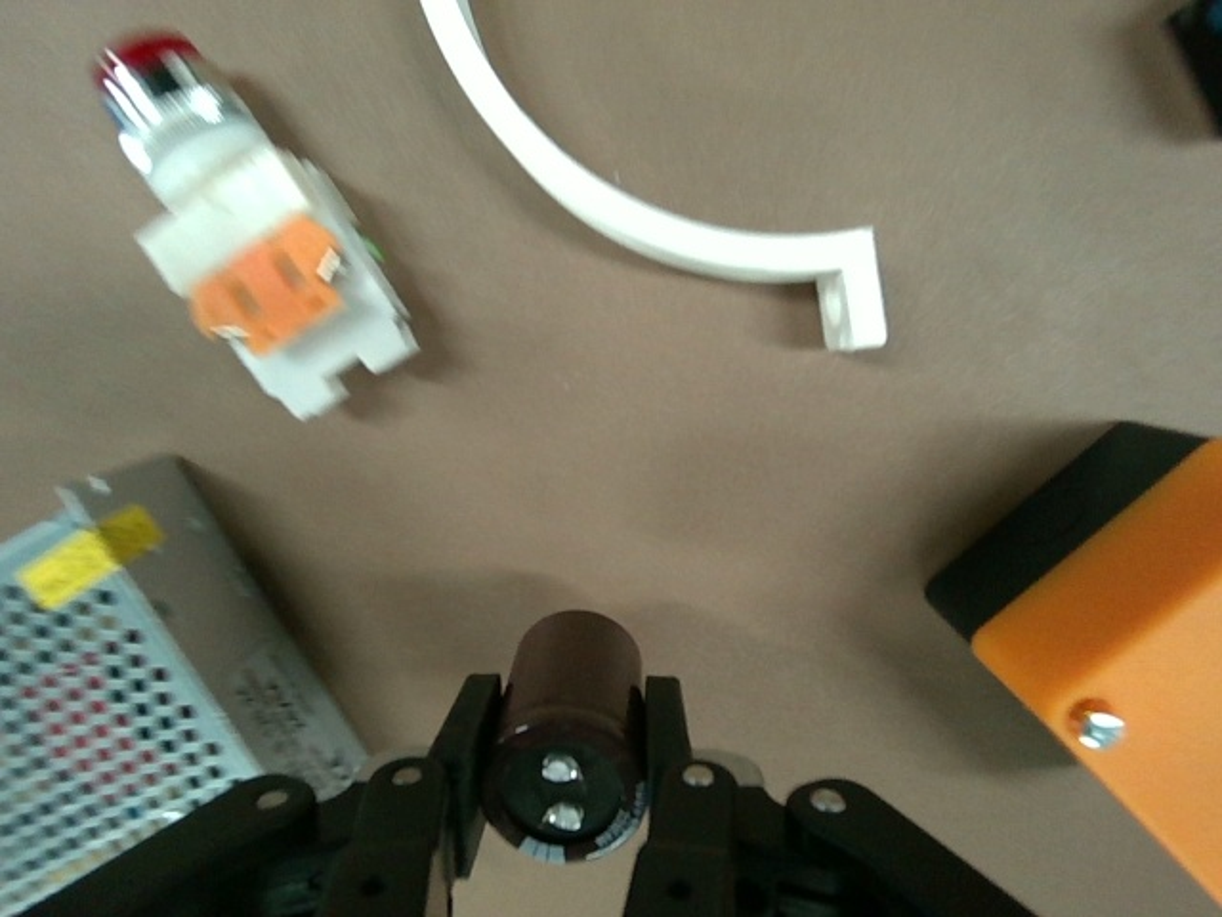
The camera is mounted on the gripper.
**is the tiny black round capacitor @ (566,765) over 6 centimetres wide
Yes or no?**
No

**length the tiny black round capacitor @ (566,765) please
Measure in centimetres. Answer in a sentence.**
The true length of the tiny black round capacitor @ (566,765), not its pixel size, is 5.0 centimetres.

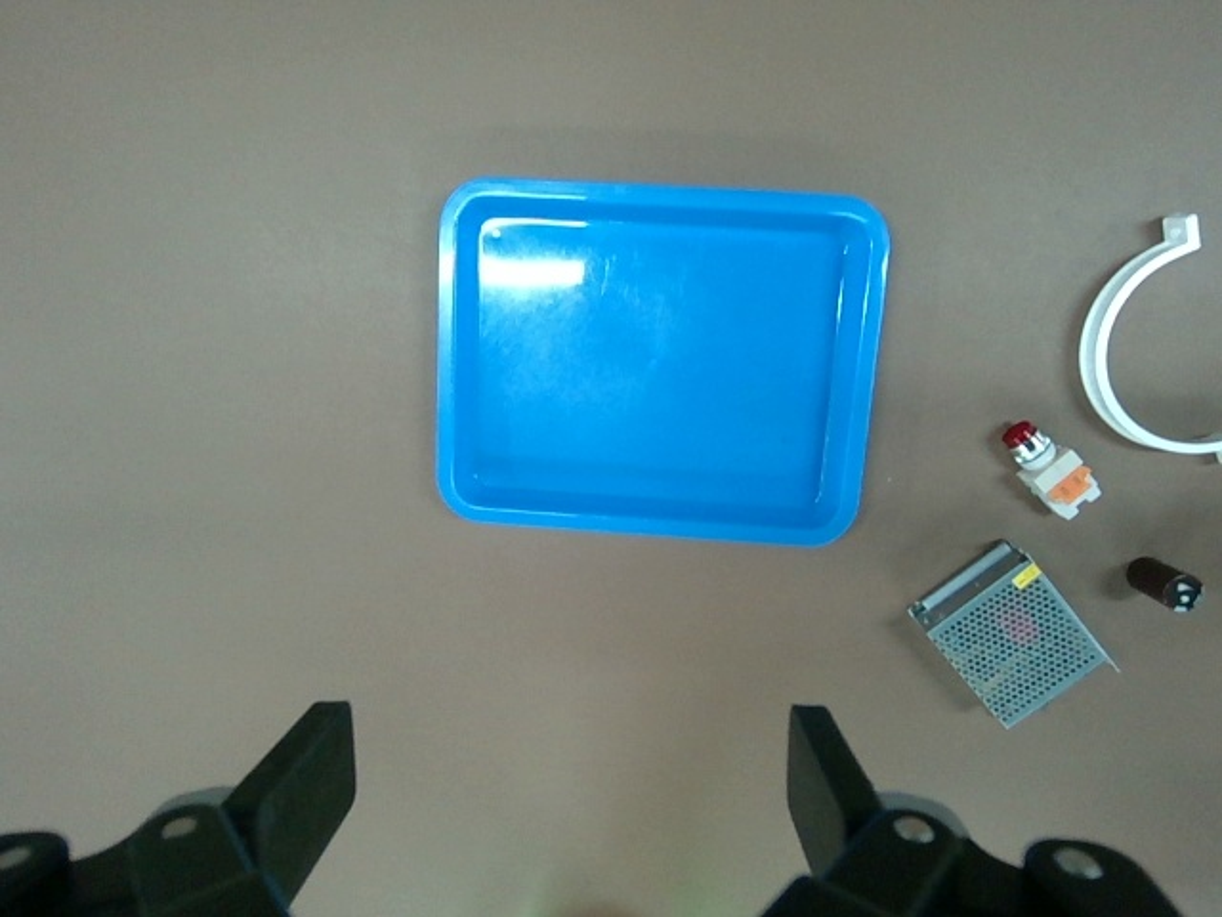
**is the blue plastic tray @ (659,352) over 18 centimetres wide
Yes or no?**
Yes

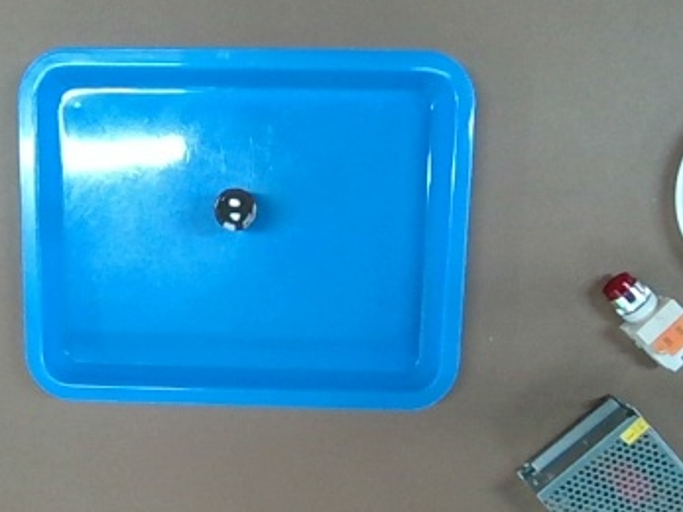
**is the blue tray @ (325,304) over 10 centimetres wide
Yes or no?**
Yes

